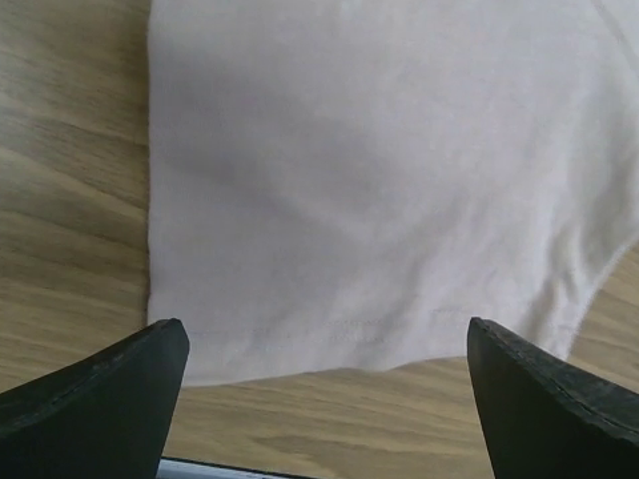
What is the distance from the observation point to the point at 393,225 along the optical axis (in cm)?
18.4

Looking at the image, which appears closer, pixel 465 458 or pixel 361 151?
pixel 361 151

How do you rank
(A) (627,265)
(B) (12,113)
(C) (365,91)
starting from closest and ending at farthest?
1. (B) (12,113)
2. (C) (365,91)
3. (A) (627,265)

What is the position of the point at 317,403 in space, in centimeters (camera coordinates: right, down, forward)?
(-0.1, 6.8, 21.3)

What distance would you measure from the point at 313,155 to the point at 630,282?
167mm

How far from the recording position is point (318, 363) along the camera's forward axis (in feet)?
0.667

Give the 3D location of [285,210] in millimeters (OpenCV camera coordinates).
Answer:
(-11, -9, 170)

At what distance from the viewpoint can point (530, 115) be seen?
0.179 m

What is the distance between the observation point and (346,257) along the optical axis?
18.5cm

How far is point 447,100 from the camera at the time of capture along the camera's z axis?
0.168 m

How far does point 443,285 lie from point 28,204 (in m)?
0.143

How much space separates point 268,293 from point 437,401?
104 millimetres

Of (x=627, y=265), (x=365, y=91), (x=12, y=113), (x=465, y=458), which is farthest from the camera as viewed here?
(x=465, y=458)

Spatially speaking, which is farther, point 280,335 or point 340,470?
point 340,470

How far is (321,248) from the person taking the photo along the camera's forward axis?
0.180 metres

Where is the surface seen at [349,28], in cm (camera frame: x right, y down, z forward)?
(0.9, -6.0, 15.1)

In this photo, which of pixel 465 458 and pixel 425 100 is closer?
pixel 425 100

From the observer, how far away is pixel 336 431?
224mm

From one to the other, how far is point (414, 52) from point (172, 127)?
0.245 ft

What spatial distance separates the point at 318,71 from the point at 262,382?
11.6cm

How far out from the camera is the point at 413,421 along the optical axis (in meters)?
0.235

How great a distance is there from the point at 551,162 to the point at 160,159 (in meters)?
0.137

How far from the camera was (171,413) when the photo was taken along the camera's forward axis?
139 mm
